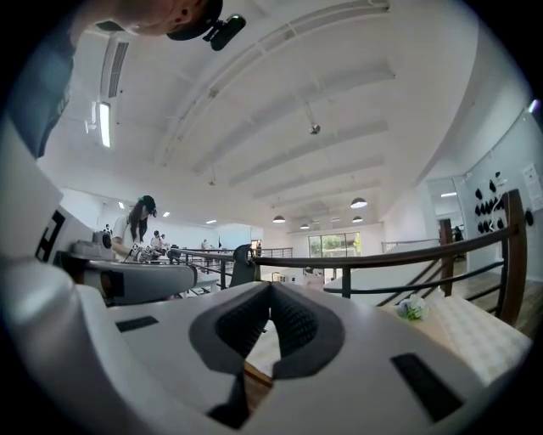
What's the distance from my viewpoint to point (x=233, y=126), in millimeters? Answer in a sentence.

Point (x=233, y=126) has a depth from the camera of 2447 millimeters.

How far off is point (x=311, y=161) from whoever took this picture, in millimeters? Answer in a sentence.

Along the camera's viewing axis, point (x=311, y=161) is 3887 millimeters out.

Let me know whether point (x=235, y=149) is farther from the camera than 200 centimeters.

Yes

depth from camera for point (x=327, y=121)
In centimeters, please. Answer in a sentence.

Seen from the camera, point (x=327, y=121) lies at a depth of 237.2 centimeters.

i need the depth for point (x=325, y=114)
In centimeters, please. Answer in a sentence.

Point (x=325, y=114) has a depth from the camera of 219.3 centimeters.

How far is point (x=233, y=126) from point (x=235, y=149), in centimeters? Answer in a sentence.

The distance of point (x=233, y=126) from point (x=235, y=149) is about 73.2 centimeters.

